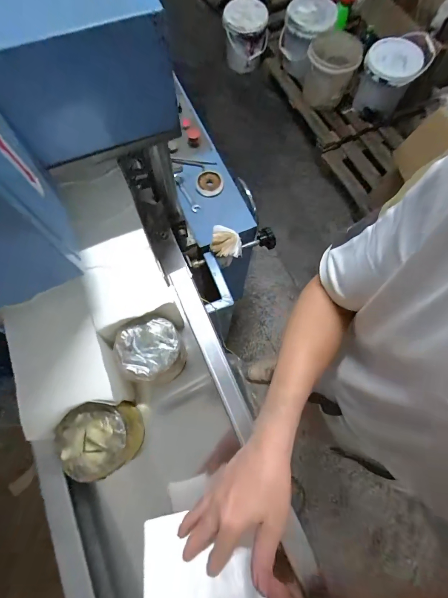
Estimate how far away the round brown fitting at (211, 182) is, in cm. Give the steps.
Opposite edges: (196, 184), (223, 184)
Physical size ≈ 7.5 cm
Size in the image = 223 - 196 = 27 px
Focal length ≈ 300 px
Distance from the camera = focal length × physical size / size in the image = 300 × 7.5 / 27 = 83.3 cm
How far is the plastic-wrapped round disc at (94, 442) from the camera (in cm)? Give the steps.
Opposite edges: (54, 442), (143, 442)
Physical size ≈ 12.6 cm
Size in the image = 143 - 54 = 89 px
Distance from the camera = focal length × physical size / size in the image = 300 × 12.6 / 89 = 42.5 cm
